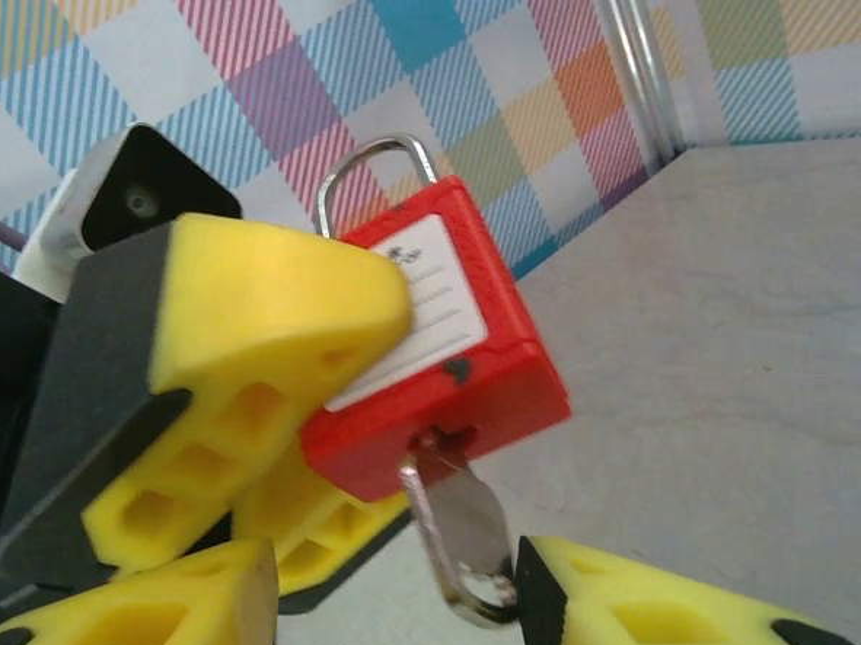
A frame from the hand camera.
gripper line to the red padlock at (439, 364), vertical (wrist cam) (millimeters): up: 34
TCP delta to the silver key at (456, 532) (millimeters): right: 8, then up: 13, then back: 5
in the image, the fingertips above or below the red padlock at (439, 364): below
